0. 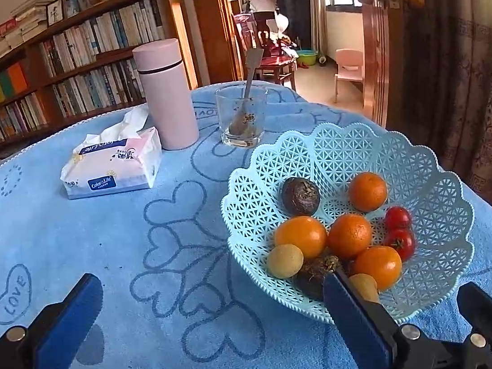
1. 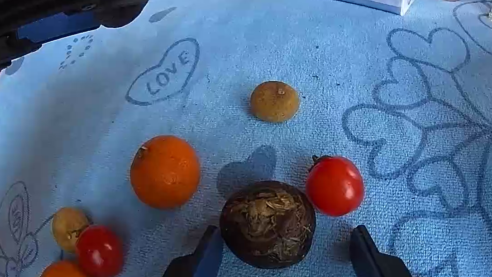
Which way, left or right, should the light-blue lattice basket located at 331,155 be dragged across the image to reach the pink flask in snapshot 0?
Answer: Left
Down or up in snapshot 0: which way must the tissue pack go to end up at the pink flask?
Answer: Up
